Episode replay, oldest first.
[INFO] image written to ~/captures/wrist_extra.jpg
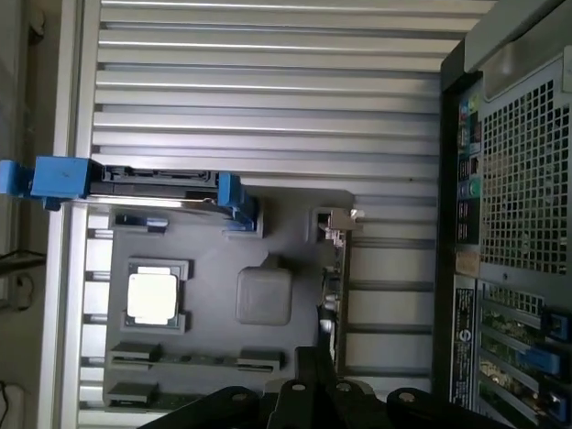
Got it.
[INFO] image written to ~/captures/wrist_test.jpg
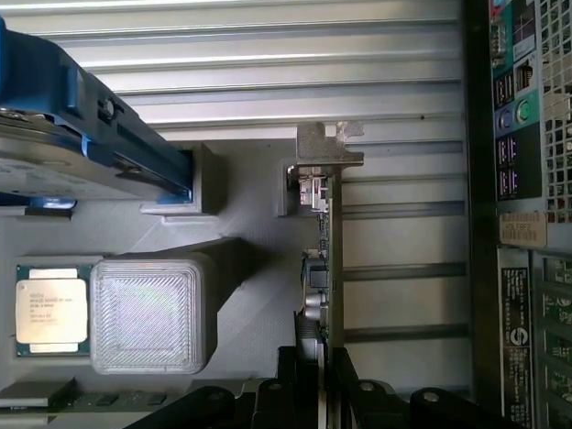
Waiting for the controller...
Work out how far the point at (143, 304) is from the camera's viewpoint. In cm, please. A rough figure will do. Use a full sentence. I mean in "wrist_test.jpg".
Along the camera's viewing axis, the point at (143, 304) is 8 centimetres out.
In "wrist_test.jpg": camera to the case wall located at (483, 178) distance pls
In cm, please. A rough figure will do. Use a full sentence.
The distance between the camera and the case wall located at (483, 178) comes out to 21 centimetres.
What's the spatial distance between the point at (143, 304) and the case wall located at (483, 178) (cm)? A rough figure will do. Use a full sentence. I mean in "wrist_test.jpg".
The direct distance between the point at (143, 304) and the case wall located at (483, 178) works out to 20 centimetres.
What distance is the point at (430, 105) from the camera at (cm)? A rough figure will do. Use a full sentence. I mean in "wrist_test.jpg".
From where the picture was taken, the point at (430, 105) is about 24 centimetres away.
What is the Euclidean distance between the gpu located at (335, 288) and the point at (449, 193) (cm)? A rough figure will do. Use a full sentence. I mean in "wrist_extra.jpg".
A string stretched from the gpu located at (335, 288) to the point at (449, 193) would measure 14 centimetres.
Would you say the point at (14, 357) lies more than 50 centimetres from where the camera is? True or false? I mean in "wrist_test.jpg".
false
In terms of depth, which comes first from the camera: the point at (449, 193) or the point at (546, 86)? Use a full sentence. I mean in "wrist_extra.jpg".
Weighing the point at (449, 193) against the point at (546, 86) for camera distance, the nearer is the point at (546, 86).
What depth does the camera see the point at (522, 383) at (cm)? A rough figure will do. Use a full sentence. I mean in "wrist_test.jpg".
The point at (522, 383) lies at roughly 21 centimetres from the camera.
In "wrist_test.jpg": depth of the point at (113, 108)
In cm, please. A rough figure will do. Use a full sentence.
Seen from the camera, the point at (113, 108) lies at a depth of 11 centimetres.
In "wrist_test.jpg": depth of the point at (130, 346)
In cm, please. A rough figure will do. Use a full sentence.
The point at (130, 346) appears at a camera distance of 8 centimetres.
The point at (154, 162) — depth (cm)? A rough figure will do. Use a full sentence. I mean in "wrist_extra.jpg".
The point at (154, 162) lies at roughly 34 centimetres from the camera.
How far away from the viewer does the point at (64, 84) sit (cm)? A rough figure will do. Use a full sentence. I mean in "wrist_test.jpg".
The photo places the point at (64, 84) at a depth of 8 centimetres.
